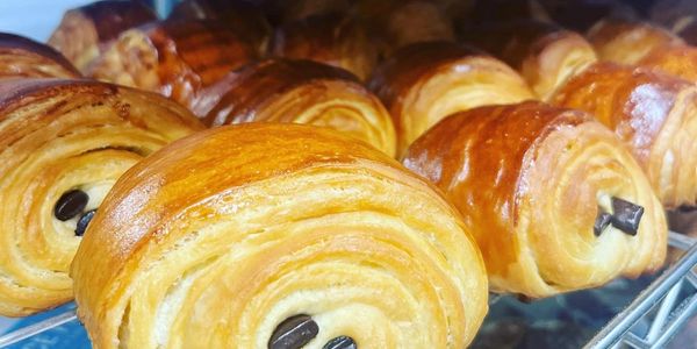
(1) The rolled pastry spiral near (543, 197): how wide? Answer in a sentence.
Solution: From the image, the width of the rolled pastry spiral near (543, 197) is estimated at 7.1 centimetres.
(2) If I'm looking through this camera, how far away is the rolled pastry spiral near (543, 197)? Answer in a sentence.
Solution: The distance from the camera to the rolled pastry spiral near (543, 197) is 35.0 centimetres.
